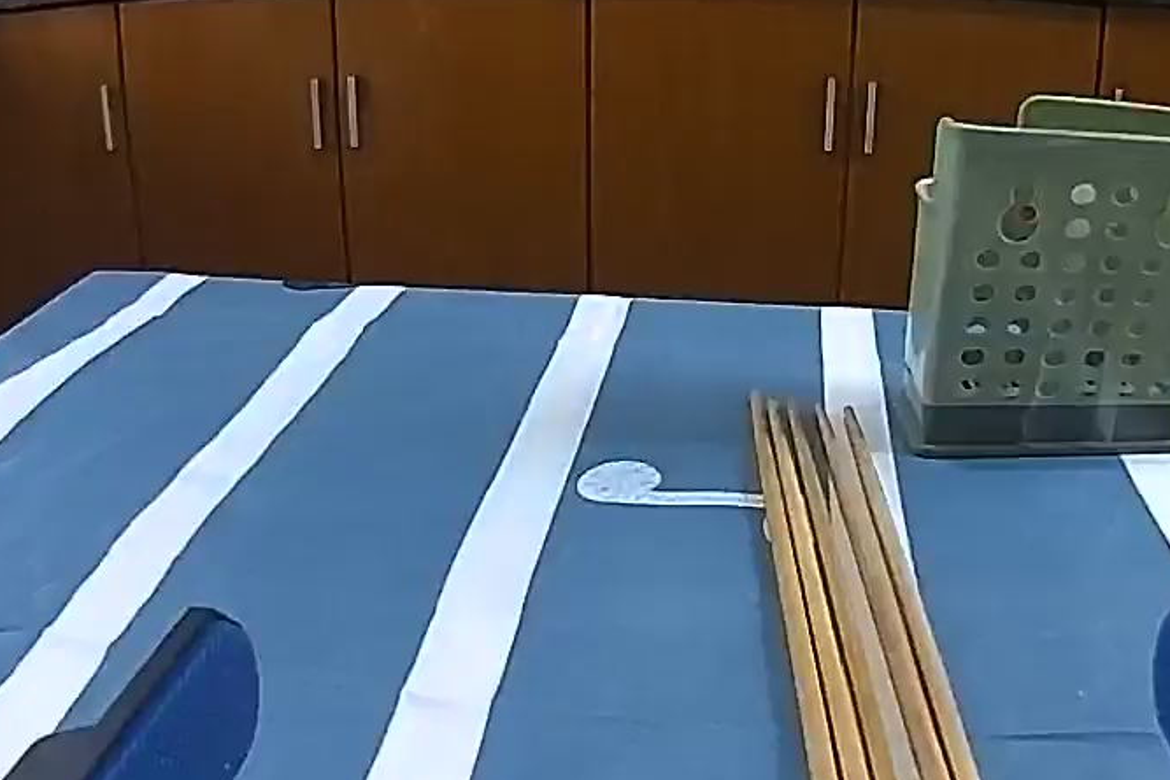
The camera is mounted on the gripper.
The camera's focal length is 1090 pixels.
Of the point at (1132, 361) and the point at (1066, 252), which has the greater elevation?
The point at (1066, 252)

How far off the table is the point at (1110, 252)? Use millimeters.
~95 mm

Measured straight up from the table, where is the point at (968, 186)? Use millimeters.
~120 mm

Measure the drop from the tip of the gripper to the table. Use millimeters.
~142 mm

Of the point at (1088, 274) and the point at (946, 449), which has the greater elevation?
The point at (1088, 274)

